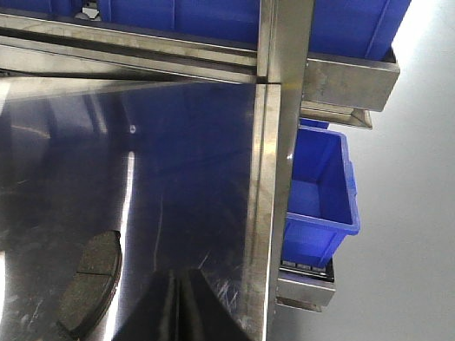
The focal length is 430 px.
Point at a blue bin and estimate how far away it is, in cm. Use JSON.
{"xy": [309, 233], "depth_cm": 98.2}
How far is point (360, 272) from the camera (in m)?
1.266
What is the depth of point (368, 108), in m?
0.645
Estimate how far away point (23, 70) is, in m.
0.668
